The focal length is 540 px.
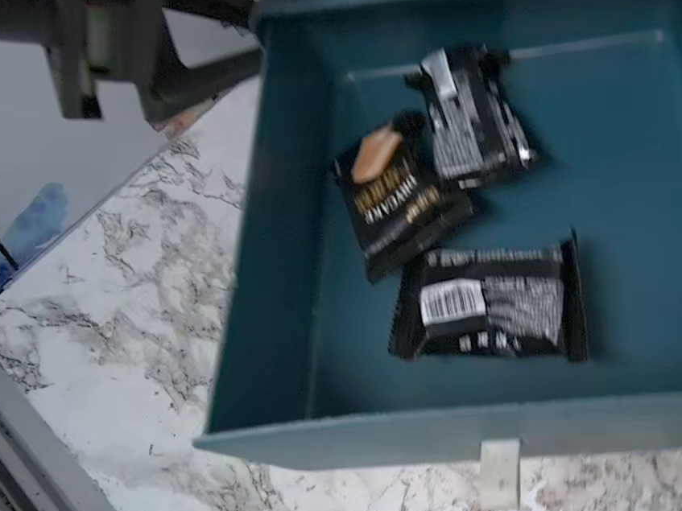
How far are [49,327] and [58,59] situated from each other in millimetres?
358

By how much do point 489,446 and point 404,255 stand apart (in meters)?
0.091

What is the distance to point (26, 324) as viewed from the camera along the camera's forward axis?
0.550m

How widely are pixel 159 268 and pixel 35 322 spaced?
0.353 feet

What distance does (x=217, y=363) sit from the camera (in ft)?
0.654

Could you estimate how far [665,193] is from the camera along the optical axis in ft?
0.694

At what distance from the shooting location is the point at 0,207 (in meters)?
0.639

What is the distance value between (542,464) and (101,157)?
0.547 m

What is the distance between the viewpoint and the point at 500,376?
20.8 centimetres

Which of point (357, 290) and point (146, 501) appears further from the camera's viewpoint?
point (146, 501)

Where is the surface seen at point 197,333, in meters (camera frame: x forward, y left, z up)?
(0.479, 0.106, -0.061)

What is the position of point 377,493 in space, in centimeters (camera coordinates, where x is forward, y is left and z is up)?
(35.2, -2.4, -14.7)

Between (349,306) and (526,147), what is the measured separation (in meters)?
0.103

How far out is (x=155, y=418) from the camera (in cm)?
45.0

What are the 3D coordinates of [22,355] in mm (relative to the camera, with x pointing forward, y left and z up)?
(533, 246, -82)

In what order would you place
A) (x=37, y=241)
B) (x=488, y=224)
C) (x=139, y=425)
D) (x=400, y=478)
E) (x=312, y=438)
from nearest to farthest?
(x=312, y=438) → (x=488, y=224) → (x=400, y=478) → (x=139, y=425) → (x=37, y=241)

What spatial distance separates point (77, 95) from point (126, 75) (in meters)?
0.026

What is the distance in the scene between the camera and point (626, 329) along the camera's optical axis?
194mm

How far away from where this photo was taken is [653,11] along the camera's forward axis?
9.24 inches

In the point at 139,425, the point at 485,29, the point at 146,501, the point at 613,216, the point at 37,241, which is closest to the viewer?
the point at 613,216

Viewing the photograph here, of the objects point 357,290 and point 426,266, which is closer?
point 426,266

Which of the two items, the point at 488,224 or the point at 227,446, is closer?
the point at 227,446
